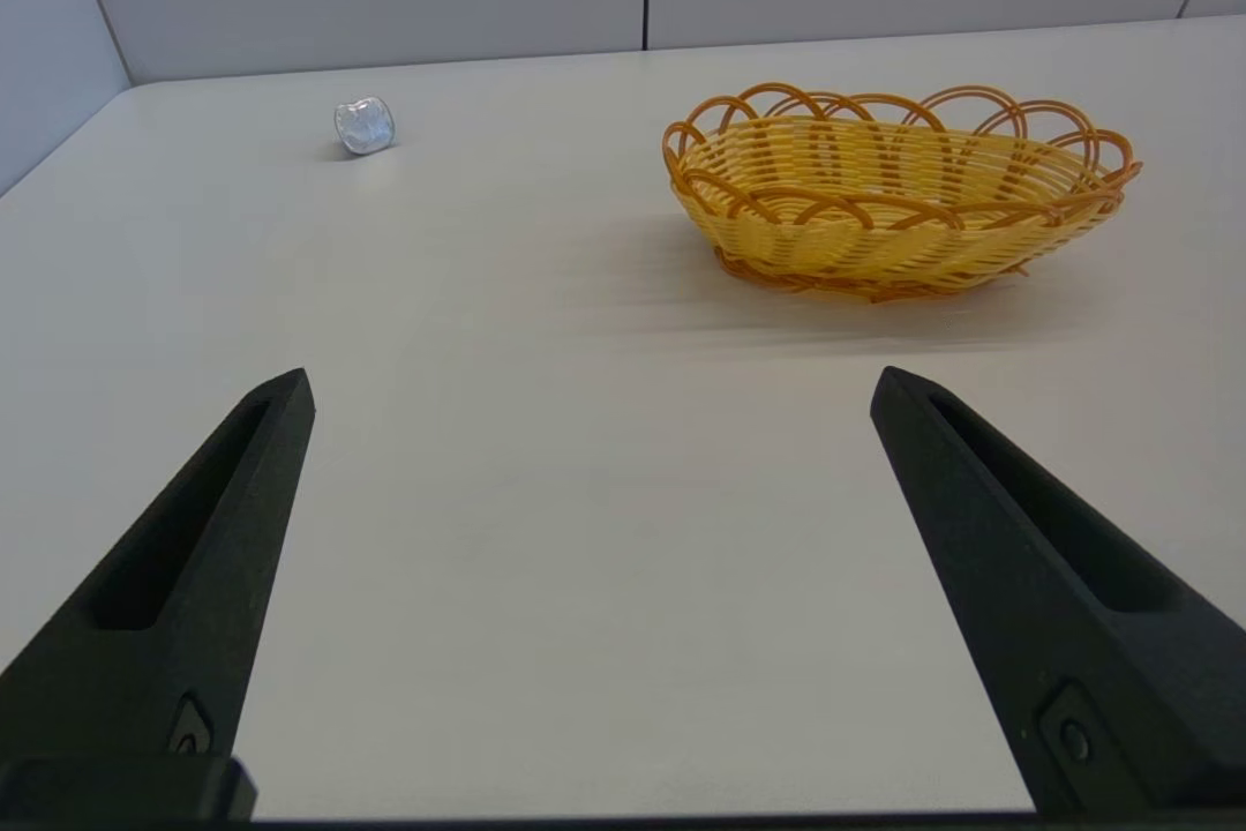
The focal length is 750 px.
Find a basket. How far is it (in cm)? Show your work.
Position in the image: (850, 200)
Opposite edges: (673, 190), (1123, 195)
Size in the image = √((1123 - 673)² + (195 - 190)²) = 450 px
True size ≈ 16.8 cm
Depth = focal length · true size / size in the image = 750 · 16.8 / 450 = 28.0 cm
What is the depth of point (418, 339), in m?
0.31
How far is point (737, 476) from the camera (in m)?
0.24
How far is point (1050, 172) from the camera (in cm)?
31.3
